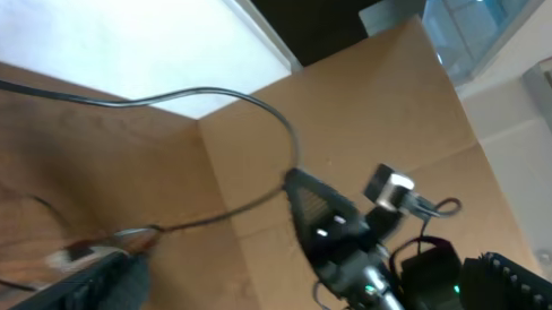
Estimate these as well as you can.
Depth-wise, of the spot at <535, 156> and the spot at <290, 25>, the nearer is the spot at <290, 25>.
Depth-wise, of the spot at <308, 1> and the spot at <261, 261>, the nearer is the spot at <308, 1>.
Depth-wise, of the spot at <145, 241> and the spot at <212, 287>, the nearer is the spot at <145, 241>.
